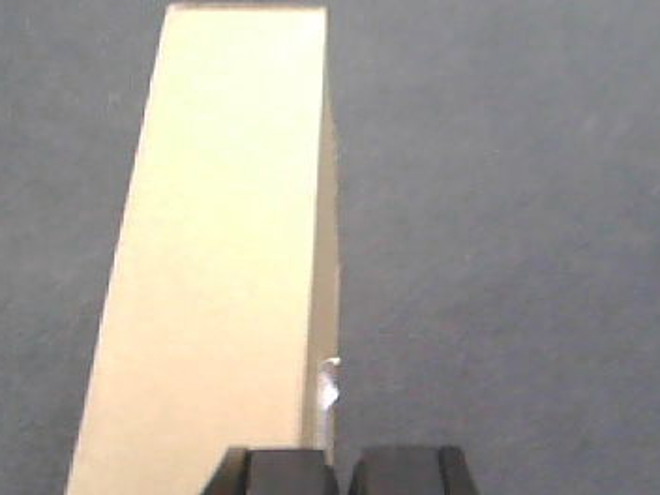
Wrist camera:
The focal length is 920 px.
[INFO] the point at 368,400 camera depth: 0.390 m.
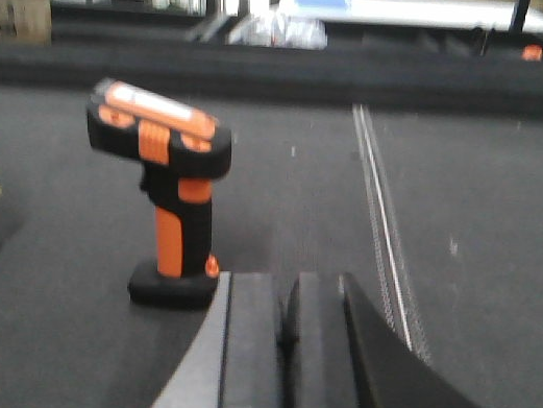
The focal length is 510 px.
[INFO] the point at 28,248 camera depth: 0.515 m.
